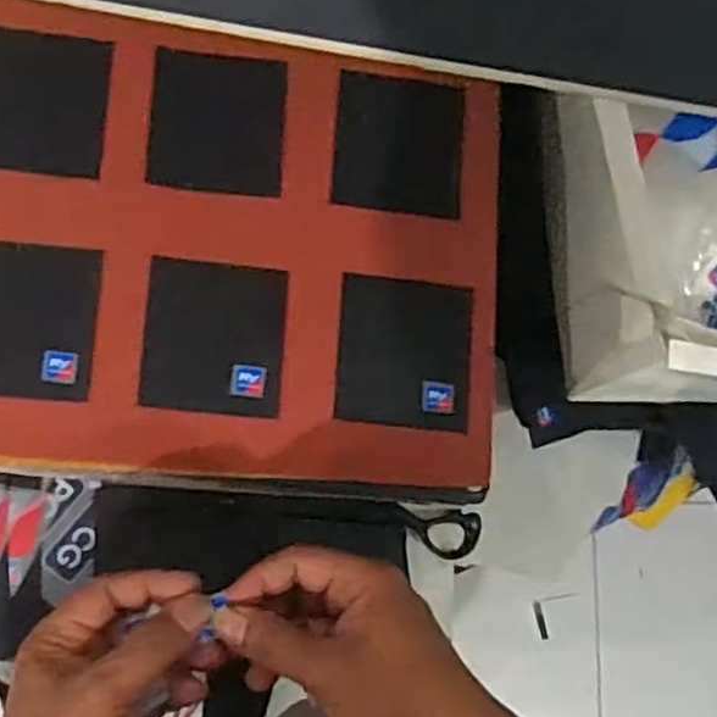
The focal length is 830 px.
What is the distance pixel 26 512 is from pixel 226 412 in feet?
0.693

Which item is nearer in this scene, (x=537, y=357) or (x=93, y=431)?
(x=93, y=431)

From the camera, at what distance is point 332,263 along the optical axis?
55.5cm

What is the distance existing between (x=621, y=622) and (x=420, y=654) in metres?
1.076

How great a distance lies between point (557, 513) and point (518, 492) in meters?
0.048

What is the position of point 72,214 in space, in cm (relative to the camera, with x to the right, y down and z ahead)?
(-18.6, -9.2, 52.9)

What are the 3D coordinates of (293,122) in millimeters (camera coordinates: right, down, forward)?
(-46, -156, 567)

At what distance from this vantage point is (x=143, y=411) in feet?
1.684

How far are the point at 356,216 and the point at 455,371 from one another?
12.3 cm

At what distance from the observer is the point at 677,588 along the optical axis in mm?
1342

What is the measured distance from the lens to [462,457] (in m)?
0.549

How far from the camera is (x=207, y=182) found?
54.7cm

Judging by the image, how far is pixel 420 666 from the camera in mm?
353

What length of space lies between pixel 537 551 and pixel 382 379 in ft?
1.316

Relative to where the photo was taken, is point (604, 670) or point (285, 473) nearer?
point (285, 473)

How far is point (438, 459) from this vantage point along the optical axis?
0.546 meters

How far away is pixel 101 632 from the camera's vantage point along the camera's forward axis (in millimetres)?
360

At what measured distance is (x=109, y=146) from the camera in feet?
1.784

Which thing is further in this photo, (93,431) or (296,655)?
(93,431)

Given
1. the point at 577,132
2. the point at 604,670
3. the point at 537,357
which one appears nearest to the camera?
the point at 577,132

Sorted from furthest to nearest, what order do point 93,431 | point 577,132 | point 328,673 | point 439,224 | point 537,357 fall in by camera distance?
point 537,357
point 577,132
point 439,224
point 93,431
point 328,673

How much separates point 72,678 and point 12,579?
12.39 inches

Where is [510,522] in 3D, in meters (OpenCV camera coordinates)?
(0.154, 0.171, 0.856)
